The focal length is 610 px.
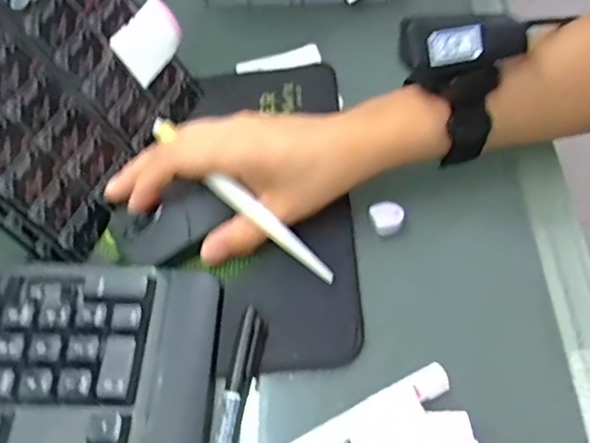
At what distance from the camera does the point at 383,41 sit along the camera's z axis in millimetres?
567

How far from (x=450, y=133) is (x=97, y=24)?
239 mm

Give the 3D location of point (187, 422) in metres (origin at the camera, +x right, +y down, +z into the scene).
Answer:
(-0.056, 0.106, 0.321)

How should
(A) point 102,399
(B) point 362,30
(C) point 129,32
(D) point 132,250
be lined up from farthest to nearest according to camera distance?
(B) point 362,30
(C) point 129,32
(D) point 132,250
(A) point 102,399

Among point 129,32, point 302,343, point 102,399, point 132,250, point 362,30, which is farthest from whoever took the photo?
point 362,30

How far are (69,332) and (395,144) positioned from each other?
0.21m

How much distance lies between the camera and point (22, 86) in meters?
0.37

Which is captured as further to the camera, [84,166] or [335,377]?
[84,166]

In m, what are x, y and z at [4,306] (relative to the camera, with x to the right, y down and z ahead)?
(-0.158, 0.047, 0.341)

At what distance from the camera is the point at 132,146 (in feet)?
1.41

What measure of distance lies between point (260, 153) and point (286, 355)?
11.7cm

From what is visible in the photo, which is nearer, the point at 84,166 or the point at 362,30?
the point at 84,166

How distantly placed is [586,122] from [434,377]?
19.9cm

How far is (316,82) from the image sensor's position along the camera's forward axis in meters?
0.49

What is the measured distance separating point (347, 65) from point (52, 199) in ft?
1.06

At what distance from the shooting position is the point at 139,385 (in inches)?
12.59

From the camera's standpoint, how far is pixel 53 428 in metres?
0.30

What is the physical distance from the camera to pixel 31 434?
30.4cm

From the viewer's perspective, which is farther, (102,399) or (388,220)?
(388,220)

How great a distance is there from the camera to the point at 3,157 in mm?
360

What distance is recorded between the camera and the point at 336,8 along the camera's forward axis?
21.20 inches

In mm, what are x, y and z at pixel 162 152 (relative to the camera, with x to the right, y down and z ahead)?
(-77, -41, 364)

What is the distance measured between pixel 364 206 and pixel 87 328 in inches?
7.09
